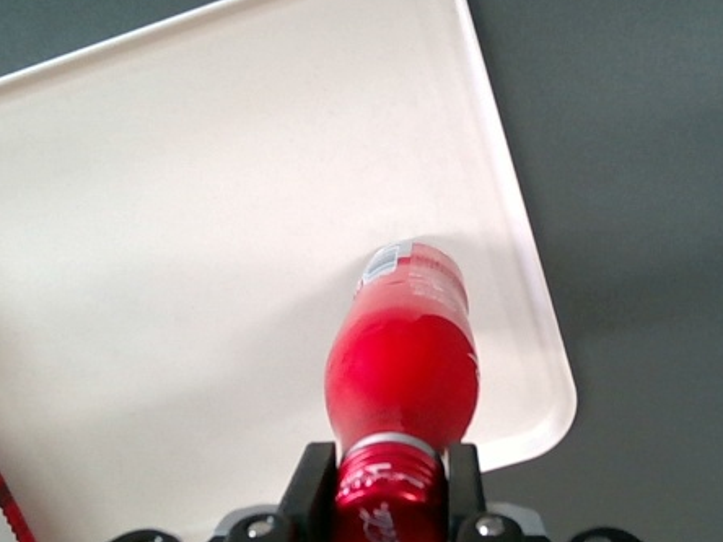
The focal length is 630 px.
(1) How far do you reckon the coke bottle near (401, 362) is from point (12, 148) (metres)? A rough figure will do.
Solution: 0.26
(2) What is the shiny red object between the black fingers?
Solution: It is a bottle.
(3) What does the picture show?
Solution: A robotic gripper holds a red bottle by its cap end over a cream tray on a dark grey surface.
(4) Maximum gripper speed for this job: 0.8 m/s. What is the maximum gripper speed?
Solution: The maximum gripper speed is 0.8 m/s.
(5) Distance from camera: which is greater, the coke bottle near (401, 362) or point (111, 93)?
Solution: point (111, 93)
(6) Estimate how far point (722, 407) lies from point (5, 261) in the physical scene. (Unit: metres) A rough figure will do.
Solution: 0.39
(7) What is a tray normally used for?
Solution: A tray is normally used for holding or carrying items.
